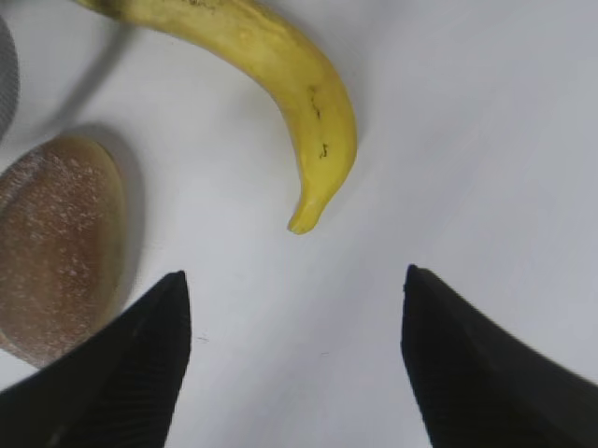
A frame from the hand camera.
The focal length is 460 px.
In the pointing direction, the distance still to close between the jaws and the curved yellow banana is 6.9 inches.
The gap between the jaw tips and the bread is about 6.9 inches.
For the arm to point straight at the curved yellow banana, its up/down shift in the gripper's own frame is 2.2 inches up.
With the gripper as reference, the curved yellow banana sits to the left.
